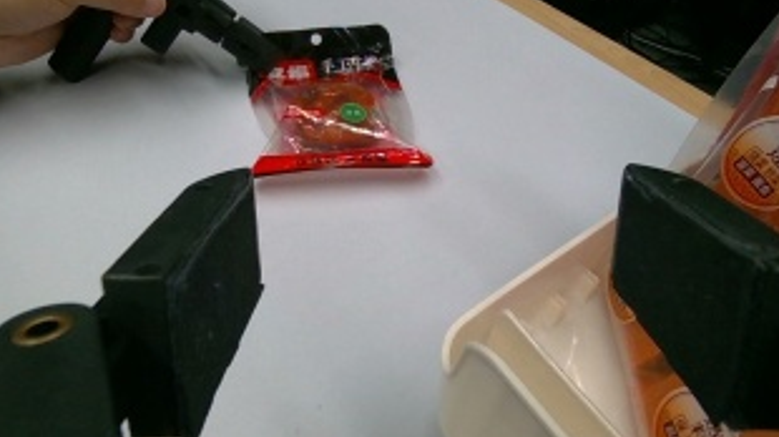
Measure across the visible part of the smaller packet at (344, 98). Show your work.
True size ≈ 10.4 cm
Endpoints: (251, 103), (402, 96)
Size in pixels = √((402 − 251)² + (103 − 96)²) = 151 px
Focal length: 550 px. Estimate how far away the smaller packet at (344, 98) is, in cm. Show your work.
Distance from the camera = focal length × true size / size in pixels = 550 × 10.4 / 151 = 37.9 cm
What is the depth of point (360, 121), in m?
0.354
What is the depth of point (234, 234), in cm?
8.4
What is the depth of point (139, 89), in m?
0.382
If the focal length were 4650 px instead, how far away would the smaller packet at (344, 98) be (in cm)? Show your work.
Distance from the camera = focal length × true size / size in pixels = 4650 × 10.4 / 151 = 320.3 cm
